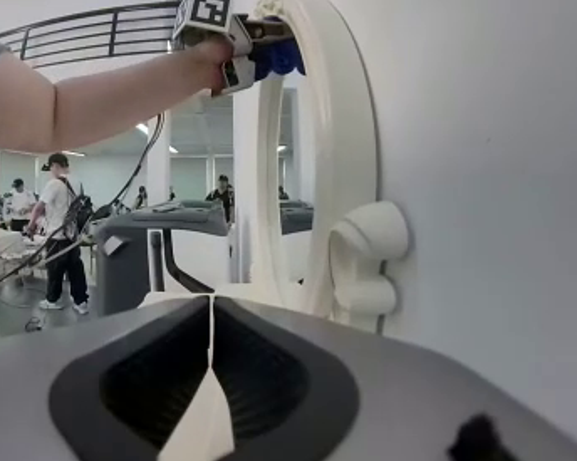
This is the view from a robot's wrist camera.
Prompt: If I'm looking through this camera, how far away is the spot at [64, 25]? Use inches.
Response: Maybe 64.2 in.

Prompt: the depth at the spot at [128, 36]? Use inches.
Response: Close to 77.1 in.

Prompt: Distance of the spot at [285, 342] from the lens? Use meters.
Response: Depth: 0.079 m.

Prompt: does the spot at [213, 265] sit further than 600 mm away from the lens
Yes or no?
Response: Yes.

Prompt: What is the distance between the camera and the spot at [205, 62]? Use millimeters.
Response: The spot at [205, 62] sits about 298 mm away.

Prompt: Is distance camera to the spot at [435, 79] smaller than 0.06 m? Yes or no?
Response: No.

